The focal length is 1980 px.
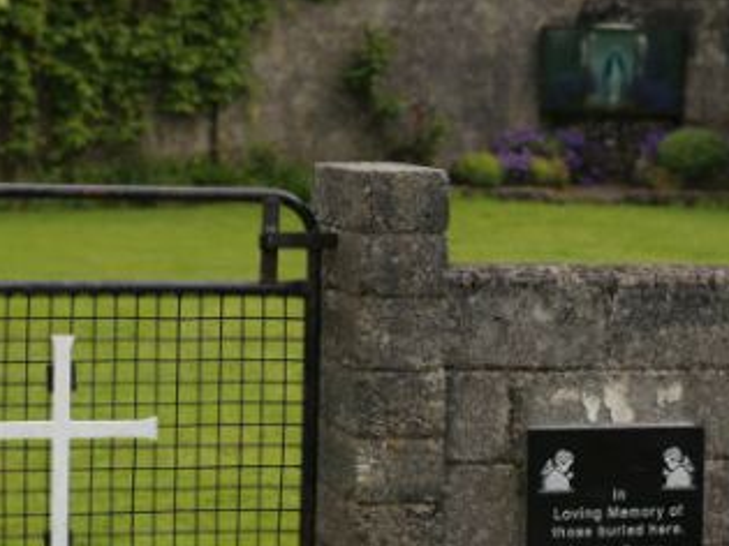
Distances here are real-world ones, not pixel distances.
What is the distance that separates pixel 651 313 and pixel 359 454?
1.08 meters

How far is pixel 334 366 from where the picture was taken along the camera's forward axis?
6.24 m

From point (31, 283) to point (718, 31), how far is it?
20.2 meters

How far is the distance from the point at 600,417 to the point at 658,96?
19568 mm

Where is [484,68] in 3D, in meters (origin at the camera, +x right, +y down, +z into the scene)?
(1.54, -2.62, 25.44)

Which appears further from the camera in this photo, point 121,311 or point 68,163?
point 68,163

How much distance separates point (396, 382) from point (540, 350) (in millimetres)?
524

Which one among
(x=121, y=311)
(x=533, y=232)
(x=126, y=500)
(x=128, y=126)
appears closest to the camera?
(x=126, y=500)

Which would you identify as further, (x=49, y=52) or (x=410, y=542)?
(x=49, y=52)

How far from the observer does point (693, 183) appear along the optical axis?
2496 centimetres

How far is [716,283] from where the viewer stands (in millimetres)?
6418

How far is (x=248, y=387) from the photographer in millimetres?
10764

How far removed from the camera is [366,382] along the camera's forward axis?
602cm

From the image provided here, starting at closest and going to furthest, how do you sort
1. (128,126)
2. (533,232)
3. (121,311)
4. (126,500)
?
(126,500), (121,311), (533,232), (128,126)

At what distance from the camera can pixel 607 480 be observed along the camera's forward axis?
6.31m

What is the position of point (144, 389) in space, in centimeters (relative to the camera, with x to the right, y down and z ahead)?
(-115, 61, 1030)

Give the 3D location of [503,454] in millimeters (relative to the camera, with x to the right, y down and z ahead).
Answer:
(440, 576, 6295)

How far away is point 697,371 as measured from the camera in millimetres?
6423

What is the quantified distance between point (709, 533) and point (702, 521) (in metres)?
0.15

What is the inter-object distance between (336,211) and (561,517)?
3.92ft

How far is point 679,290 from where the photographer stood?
6391 mm

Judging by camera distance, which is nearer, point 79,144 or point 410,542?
point 410,542

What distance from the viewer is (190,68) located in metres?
23.9
